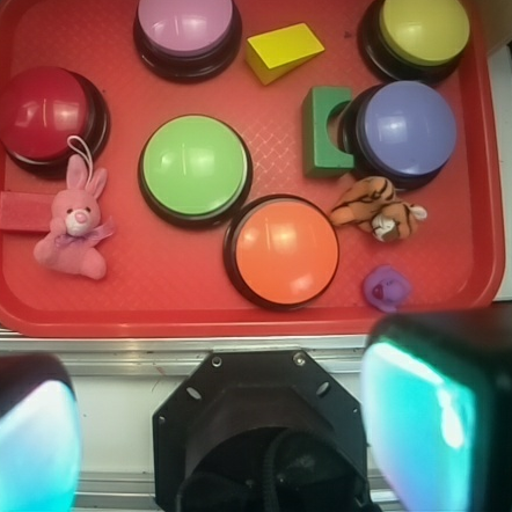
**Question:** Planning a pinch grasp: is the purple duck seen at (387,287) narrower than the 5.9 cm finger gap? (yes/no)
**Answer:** Yes

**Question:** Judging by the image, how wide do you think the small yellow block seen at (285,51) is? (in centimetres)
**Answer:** Just about 3 cm.

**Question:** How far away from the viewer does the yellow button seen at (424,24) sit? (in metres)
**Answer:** Maybe 0.27 m.

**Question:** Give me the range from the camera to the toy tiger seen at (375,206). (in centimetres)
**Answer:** Depth: 28 cm.

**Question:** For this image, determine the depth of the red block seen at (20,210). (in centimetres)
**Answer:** About 29 cm.

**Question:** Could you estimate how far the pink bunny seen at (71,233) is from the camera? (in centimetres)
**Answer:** About 28 cm.

